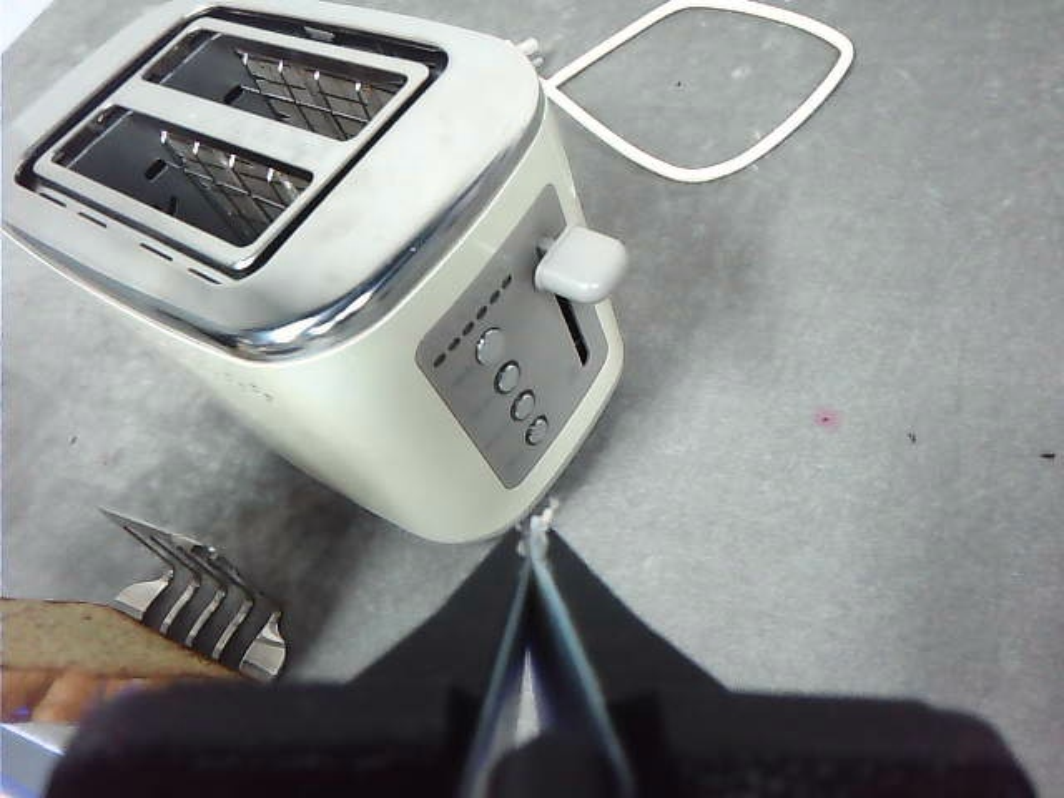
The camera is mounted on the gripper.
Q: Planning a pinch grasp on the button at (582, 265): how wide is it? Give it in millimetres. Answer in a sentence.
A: The real width of the button at (582, 265) is roughly 29 millimetres.
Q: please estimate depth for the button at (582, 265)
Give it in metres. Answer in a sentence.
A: Seen from the camera, the button at (582, 265) lies at a depth of 0.262 metres.
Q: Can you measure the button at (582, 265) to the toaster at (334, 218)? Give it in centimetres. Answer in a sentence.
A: distance from the button at (582, 265) to the toaster at (334, 218) is roughly 8.4 centimetres
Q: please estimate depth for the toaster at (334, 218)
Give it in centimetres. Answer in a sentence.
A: The toaster at (334, 218) has a depth from the camera of 24.0 centimetres.
